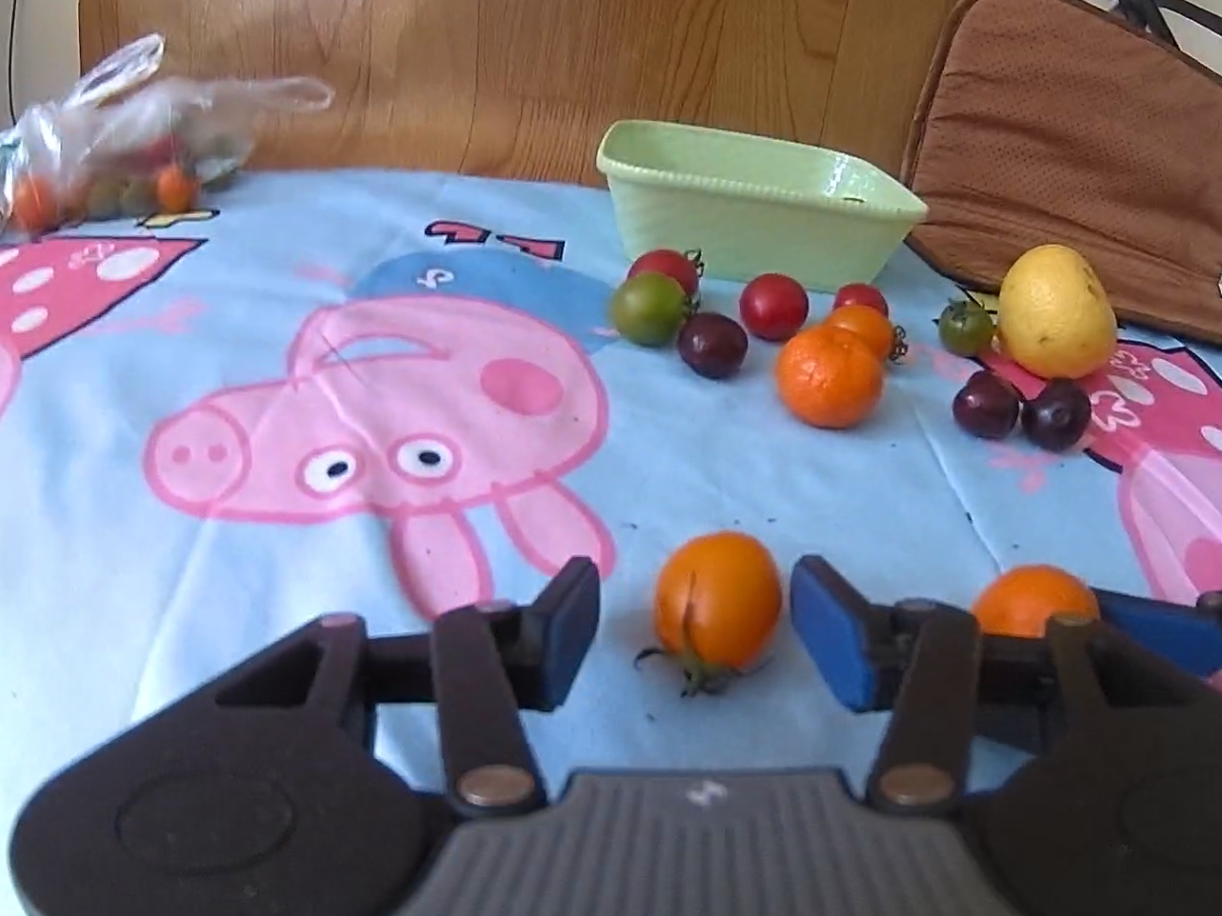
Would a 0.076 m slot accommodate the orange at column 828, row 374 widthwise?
yes
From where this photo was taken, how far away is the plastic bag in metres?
0.32 m
